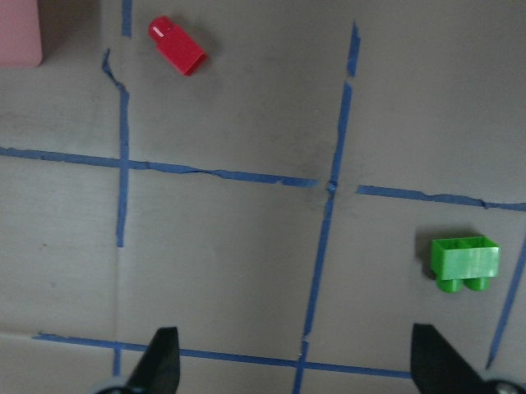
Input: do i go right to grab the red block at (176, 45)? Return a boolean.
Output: False
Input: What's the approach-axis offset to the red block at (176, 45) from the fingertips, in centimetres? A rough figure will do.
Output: Roughly 23 centimetres.
